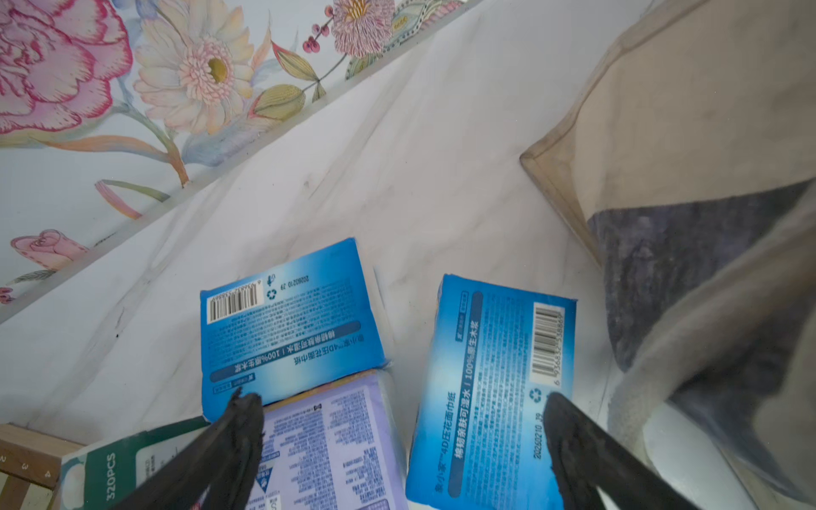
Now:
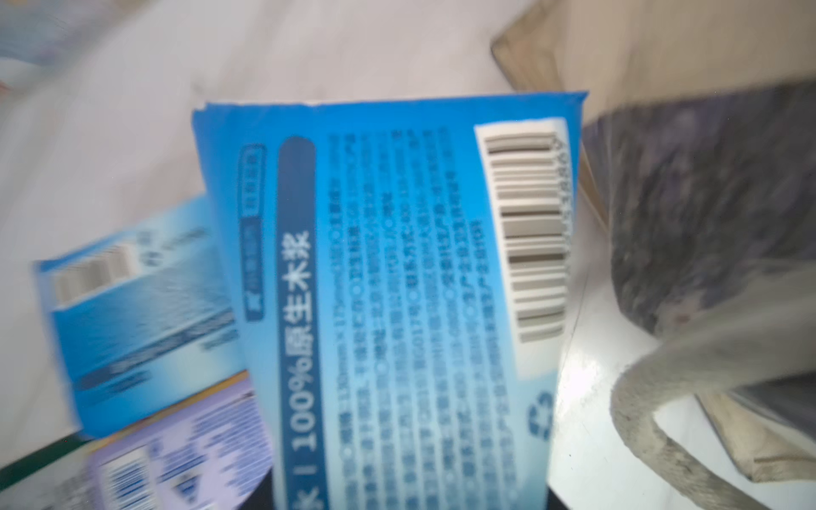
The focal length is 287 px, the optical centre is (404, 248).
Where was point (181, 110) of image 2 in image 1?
[294, 198]
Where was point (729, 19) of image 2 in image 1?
[661, 162]
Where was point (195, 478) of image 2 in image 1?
[270, 470]
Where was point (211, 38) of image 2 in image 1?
[320, 153]
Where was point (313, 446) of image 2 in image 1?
moved
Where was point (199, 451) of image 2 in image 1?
[276, 447]
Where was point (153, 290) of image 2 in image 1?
[269, 316]
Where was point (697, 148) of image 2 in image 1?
[653, 241]
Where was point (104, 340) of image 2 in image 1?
[233, 348]
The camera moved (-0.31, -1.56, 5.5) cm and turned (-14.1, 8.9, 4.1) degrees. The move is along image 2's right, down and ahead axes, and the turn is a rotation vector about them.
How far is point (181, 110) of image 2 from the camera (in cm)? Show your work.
Same point in image 1: (294, 198)
Lens distortion: small
Without the rotation = (294, 198) rotated by (14.1, -8.9, -4.1) degrees = (221, 124)
Disparity in x = 221 - 181 = 40 px
Pixels from centre = 221 - 404 = -183 px
Depth = (focal length × move right - pixels from centre × move ahead) / disparity = (287 × (-0.31) - (-183) × 5.5) / 40 = (-88.97 - (-1006.5)) / 40 = 917.53 / 40 = 22.9 cm
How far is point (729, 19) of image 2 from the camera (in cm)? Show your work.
Same point in image 1: (661, 162)
Lens distortion: small, but non-square pixels can throw off triangulation
Depth ≈ 9.4 cm
